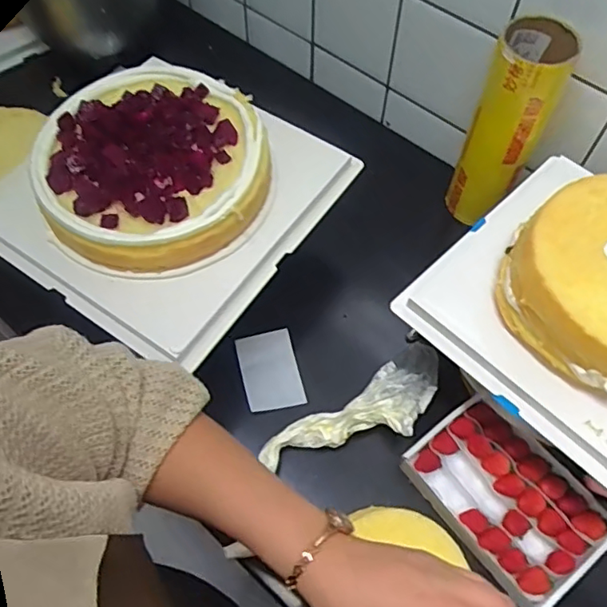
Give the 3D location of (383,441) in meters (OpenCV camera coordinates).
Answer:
(0.092, 0.158, 0.652)

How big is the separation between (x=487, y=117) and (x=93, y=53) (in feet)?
2.088

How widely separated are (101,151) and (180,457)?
1.177 feet

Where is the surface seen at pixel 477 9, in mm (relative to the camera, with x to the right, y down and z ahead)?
(255, -432, 835)

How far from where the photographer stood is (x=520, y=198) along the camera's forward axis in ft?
2.087

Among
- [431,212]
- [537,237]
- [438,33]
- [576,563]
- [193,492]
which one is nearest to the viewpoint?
[193,492]

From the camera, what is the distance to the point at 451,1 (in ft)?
2.613

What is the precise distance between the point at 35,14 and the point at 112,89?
1.106ft

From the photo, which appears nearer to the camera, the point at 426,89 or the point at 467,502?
the point at 467,502

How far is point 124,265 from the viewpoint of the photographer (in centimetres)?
57.6

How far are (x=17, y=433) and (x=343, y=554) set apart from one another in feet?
0.667

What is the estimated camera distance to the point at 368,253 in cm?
109.4

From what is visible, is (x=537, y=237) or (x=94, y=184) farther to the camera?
(x=94, y=184)

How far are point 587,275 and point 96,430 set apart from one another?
401mm

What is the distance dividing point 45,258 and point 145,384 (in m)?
0.286

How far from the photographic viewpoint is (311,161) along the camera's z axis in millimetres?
673

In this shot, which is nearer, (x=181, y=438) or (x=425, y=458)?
(x=181, y=438)

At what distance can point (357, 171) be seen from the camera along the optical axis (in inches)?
26.64

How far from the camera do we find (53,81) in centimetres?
98.0

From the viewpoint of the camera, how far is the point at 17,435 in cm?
27.8

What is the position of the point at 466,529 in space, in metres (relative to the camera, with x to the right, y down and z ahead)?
(0.165, 0.229, 0.576)

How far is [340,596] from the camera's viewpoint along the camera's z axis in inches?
13.21

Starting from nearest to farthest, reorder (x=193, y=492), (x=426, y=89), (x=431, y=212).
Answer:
1. (x=193, y=492)
2. (x=426, y=89)
3. (x=431, y=212)
